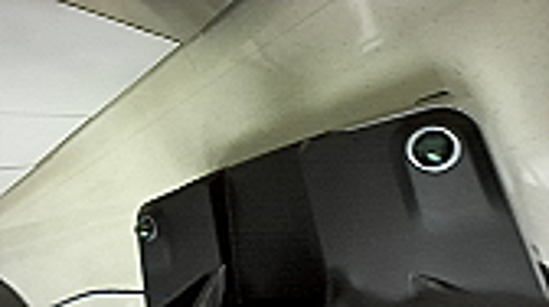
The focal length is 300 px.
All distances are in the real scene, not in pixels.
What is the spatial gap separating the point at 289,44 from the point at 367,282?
579 millimetres

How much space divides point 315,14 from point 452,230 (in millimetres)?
572

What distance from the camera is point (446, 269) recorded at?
0.35 meters

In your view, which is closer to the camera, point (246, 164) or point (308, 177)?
point (308, 177)

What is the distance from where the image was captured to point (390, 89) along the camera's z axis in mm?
641

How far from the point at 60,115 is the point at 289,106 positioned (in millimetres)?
730

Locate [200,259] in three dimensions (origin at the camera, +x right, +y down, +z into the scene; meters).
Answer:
(-0.132, 0.193, 0.536)

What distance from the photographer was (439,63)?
0.59 m

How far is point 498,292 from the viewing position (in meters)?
0.30

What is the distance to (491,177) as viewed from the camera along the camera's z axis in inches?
12.88

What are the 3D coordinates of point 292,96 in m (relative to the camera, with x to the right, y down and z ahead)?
(0.047, -0.145, 0.746)

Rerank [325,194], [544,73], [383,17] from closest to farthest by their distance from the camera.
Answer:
[325,194] → [544,73] → [383,17]

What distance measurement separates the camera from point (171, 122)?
3.107ft

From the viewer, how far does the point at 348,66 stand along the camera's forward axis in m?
0.68

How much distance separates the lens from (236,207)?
553 mm

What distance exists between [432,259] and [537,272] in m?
0.10

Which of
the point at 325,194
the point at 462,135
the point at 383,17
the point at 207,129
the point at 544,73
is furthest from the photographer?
the point at 207,129

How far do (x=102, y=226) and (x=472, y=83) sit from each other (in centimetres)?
128.6

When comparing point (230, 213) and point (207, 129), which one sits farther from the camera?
point (207, 129)

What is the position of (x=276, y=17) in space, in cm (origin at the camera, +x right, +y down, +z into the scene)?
(0.6, -34.8, 75.6)

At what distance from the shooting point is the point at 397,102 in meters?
0.63

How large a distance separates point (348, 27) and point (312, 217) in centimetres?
46.1

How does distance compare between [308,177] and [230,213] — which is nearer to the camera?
[308,177]
